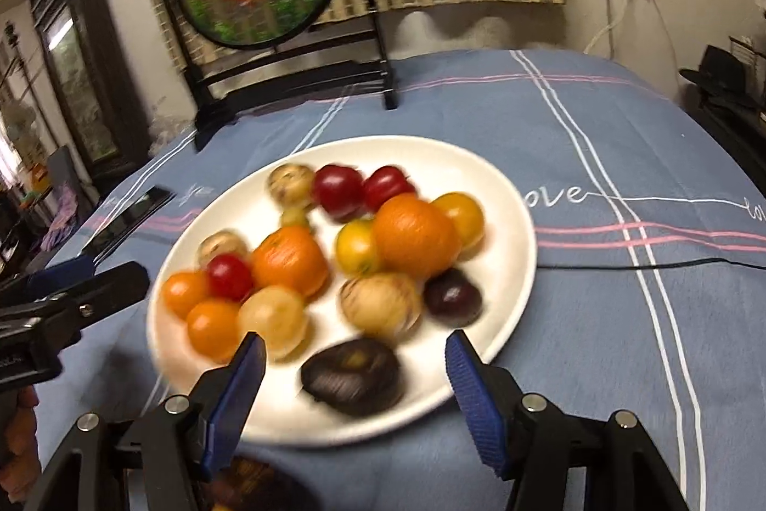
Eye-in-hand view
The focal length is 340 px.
If a cursor that belongs on the black phone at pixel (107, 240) sat on the orange at pixel (418, 242) instead, which way would it be off, right or left?
1. left 2. right
Answer: 2
If a push sent the orange at pixel (418, 242) sliding toward the black phone, which direction would it head from the camera's viewpoint, left or right?
1. right 2. left
Answer: 2
If a fog effect that thickens with distance were added to this image, which of the black phone or the orange at pixel (418, 242) would look more washed out?
1. the orange 2. the black phone
Answer: 2
If a portrait-mode effect kept the foreground crisp and blurred the background, which of the orange at pixel (418, 242) or the red fruit at pixel (388, 180) would end up sharper?
1. the orange 2. the red fruit
Answer: 1
